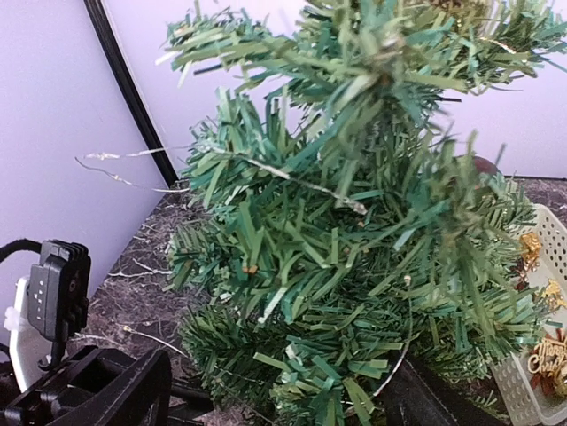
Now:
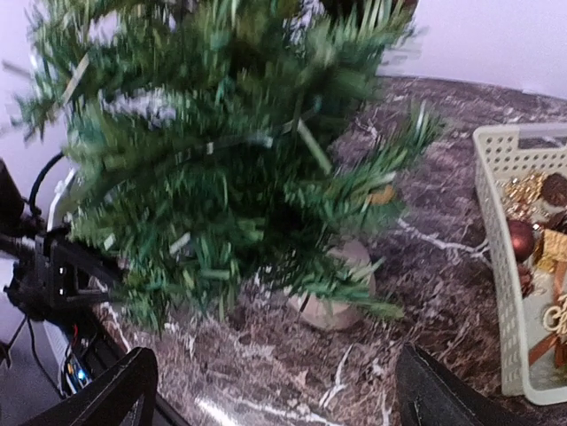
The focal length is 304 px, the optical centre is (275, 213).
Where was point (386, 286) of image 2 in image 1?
hidden
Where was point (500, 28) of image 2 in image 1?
[442, 125]
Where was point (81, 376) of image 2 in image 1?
out of view
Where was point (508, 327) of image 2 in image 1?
[509, 383]
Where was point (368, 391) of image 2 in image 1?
out of view
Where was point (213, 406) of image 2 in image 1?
out of view
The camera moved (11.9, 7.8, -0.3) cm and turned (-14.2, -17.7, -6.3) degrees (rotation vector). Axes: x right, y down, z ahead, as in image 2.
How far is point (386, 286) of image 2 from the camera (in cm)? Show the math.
In image 1: hidden, so can't triangulate
Depth ≈ 31.7 cm
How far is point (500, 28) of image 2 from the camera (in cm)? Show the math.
In image 1: (442, 125)
Lens distortion: too large to triangulate
Depth ≈ 37.1 cm
